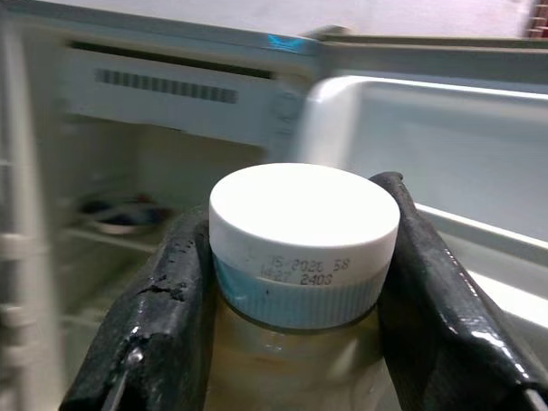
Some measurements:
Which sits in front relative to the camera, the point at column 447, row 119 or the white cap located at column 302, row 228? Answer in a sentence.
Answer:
Of the white cap located at column 302, row 228 and the point at column 447, row 119, the one nearer the lens is the white cap located at column 302, row 228.
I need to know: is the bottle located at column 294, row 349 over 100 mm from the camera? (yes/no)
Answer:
no
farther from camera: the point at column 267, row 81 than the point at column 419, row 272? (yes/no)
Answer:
yes
